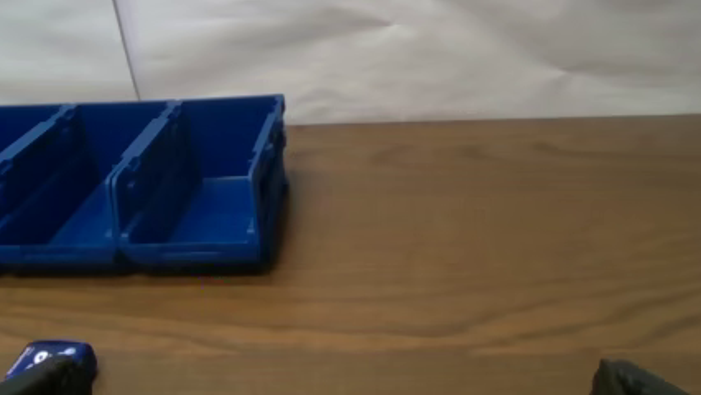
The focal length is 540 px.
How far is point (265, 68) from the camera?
0.542m

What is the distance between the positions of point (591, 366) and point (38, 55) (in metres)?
0.583

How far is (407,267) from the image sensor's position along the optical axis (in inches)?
15.37

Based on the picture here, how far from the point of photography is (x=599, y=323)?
0.335m

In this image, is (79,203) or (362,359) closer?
(362,359)

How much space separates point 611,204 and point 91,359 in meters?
0.404

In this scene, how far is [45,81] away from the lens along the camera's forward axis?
0.574 m

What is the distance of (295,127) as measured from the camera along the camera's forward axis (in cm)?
58.7

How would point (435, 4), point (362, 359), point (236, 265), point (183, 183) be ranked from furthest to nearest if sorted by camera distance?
point (435, 4), point (183, 183), point (236, 265), point (362, 359)

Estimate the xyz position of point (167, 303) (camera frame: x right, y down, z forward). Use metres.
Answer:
(-0.125, 0.072, 0.367)

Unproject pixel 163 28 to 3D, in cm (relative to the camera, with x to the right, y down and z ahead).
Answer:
(-18.5, -16.8, 53.2)

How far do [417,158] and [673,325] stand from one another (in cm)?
27.0

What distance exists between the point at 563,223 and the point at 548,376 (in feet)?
0.526

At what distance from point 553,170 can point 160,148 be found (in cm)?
34.5

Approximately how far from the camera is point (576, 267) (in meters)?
0.382

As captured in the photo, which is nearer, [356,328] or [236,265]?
[356,328]

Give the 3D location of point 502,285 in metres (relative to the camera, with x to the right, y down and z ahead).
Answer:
(0.104, 0.060, 0.368)

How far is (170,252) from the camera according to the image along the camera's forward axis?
0.367 metres

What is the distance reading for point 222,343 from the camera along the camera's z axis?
334mm

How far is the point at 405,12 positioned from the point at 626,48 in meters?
0.213

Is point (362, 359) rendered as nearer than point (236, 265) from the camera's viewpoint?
Yes

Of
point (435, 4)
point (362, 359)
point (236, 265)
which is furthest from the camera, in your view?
point (435, 4)

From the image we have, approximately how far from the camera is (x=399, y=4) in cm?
50.0
